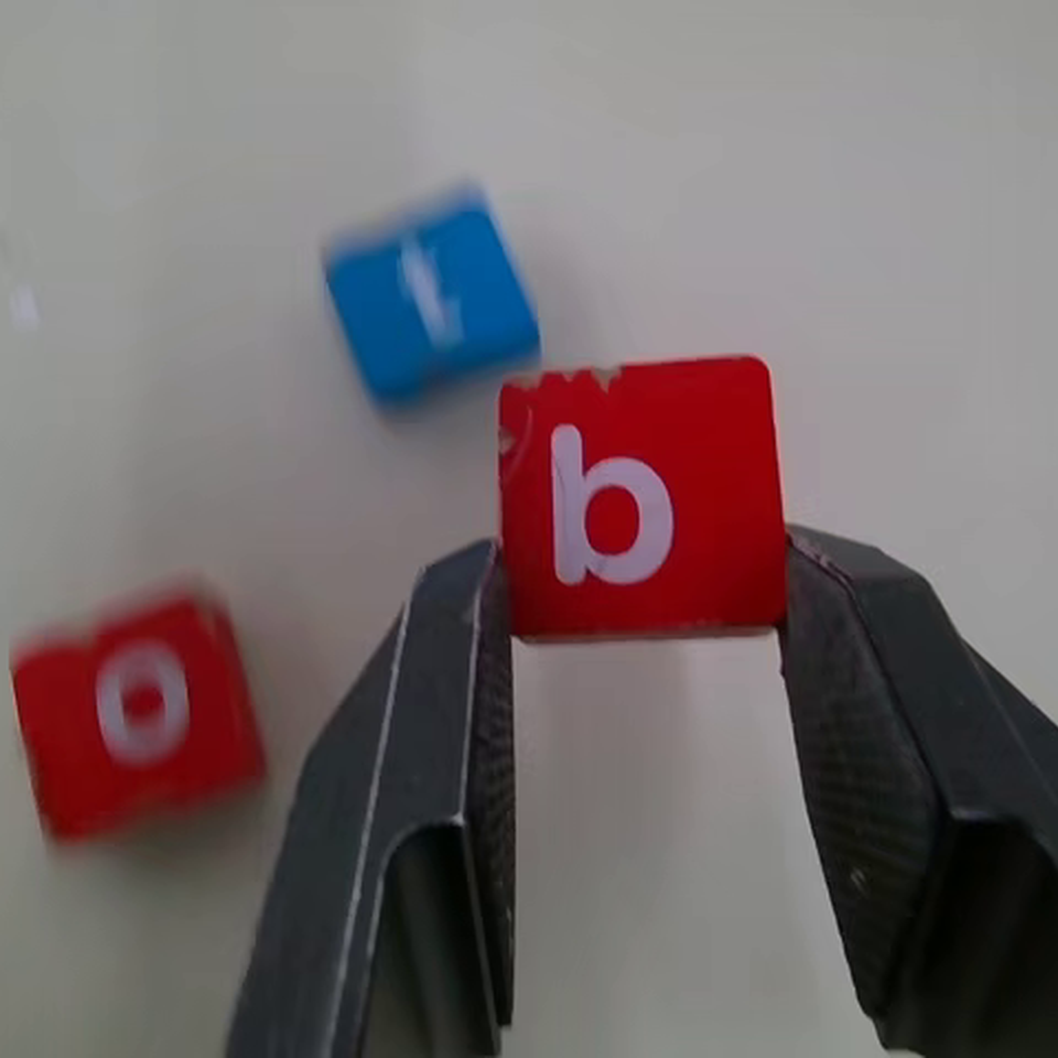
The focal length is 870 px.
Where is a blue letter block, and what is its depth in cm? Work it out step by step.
Position in the image: (428, 296)
Edges: (347, 333), (513, 266)
Apparent size = √((513 − 347)² + (333 − 266)²) = 179 px
True size ≈ 2.9 cm
Distance = focal length × true size / apparent size = 870 × 2.9 / 179 = 14.1 cm
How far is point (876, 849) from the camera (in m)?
0.068
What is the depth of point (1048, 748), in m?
0.063
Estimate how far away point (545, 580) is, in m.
0.100
